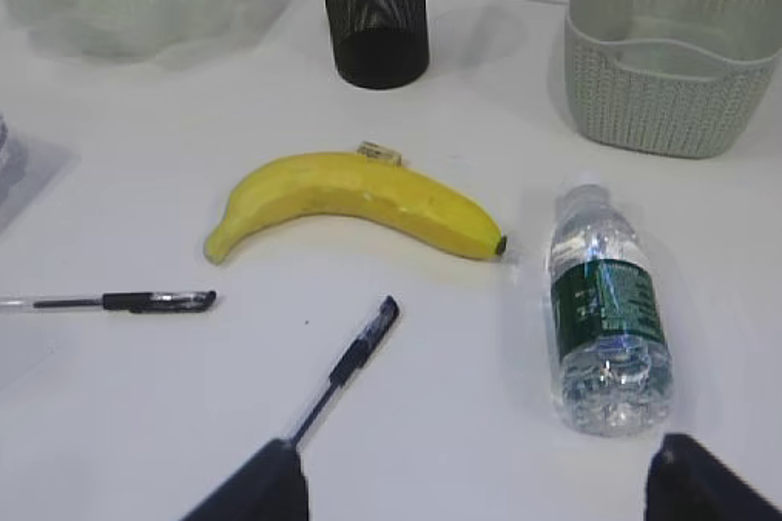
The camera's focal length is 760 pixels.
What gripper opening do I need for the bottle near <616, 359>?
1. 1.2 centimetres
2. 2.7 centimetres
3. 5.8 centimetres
3.

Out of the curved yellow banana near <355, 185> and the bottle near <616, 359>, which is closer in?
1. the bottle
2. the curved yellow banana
1.

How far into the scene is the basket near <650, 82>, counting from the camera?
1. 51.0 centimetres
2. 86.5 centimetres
1.

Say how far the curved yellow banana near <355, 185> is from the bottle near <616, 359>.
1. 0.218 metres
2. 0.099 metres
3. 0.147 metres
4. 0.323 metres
1.

